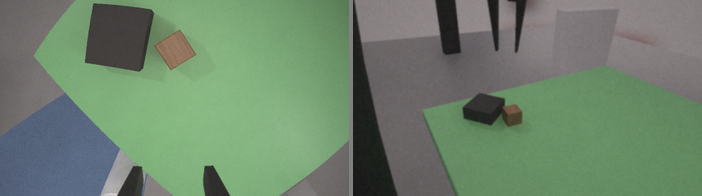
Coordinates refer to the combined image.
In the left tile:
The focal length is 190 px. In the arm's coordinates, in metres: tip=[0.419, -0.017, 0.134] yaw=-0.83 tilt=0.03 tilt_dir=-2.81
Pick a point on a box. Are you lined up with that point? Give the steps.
Box: at (118, 36)
Spot straight below the gripper: (173, 85)
Error right in the picture ≈ -0.067 m
Error up in the picture ≈ 0.075 m
Picture right, in the arm's axes = (cos(yaw), sin(yaw)) = (cos(-0.83), sin(-0.83)) = (0.675, -0.738)
Picture up, in the arm's axes = (-sin(yaw), cos(yaw)) = (0.738, 0.675)
Move = error right × picture right + error up × picture up = -0.067 × (0.675, -0.738) + 0.075 × (0.738, 0.675) = (0.010, 0.100) m
New position = tip + move = (0.419, -0.017) + (0.010, 0.100) = (0.429, 0.083) m
Distance to move = √(0.010² + 0.100²) = 0.100 m
Lined up (within 0.02 m)? 0.100 ≥ 0.02, so no
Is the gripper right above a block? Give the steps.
Block: at (175, 50)
Spot straight below the gripper: (173, 85)
Error right in the picture ≈ 0.003 m
Error up in the picture ≈ 0.053 m
Picture right, in the arm's axes = (cos(yaw), sin(yaw)) = (cos(-0.83), sin(-0.83)) = (0.675, -0.738)
Picture up, in the arm's axes = (-sin(yaw), cos(yaw)) = (0.738, 0.675)
Move = error right × picture right + error up × picture up = 0.003 × (0.675, -0.738) + 0.053 × (0.738, 0.675) = (0.041, 0.034) m
New position = tip + move = (0.419, -0.017) + (0.041, 0.034) = (0.460, 0.017) m
Distance to move = √(0.041² + 0.034²) = 0.053 m
Lined up (within 0.02 m)? 0.053 ≥ 0.02, so no
